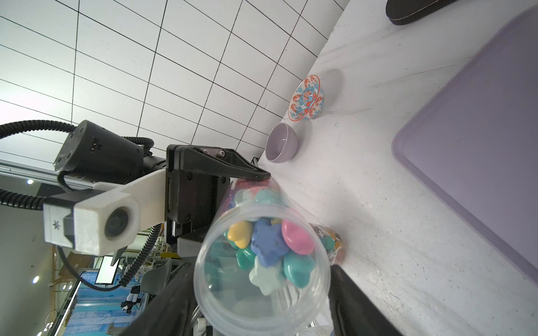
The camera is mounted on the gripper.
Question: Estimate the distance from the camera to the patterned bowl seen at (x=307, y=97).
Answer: That's 54.0 centimeters.

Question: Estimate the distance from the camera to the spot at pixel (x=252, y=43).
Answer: That's 57.8 centimeters.

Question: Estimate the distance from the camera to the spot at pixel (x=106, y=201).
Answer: That's 12.3 centimeters.

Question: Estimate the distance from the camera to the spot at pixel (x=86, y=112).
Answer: That's 56.5 centimeters.

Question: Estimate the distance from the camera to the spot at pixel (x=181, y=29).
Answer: That's 51.8 centimeters.

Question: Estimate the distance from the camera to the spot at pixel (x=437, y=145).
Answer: That's 27.0 centimeters.

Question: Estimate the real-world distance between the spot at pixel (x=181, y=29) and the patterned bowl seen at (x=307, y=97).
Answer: 38.9 centimeters or so.

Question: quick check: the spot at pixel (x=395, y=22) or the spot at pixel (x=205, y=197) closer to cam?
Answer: The spot at pixel (x=205, y=197) sits closer.

